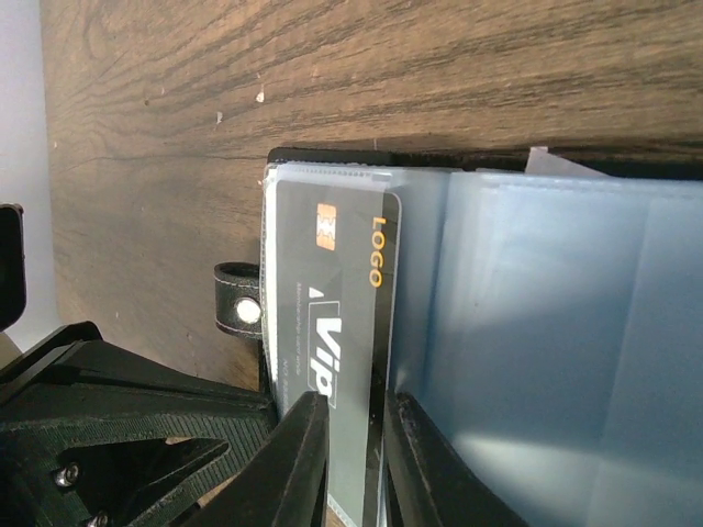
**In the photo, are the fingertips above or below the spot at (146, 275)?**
below

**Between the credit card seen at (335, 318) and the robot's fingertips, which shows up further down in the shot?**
the robot's fingertips

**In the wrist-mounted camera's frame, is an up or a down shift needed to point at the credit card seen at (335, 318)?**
up

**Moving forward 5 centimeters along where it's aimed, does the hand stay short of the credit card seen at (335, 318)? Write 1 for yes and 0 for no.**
0

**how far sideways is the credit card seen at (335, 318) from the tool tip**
left by 0.5 centimeters

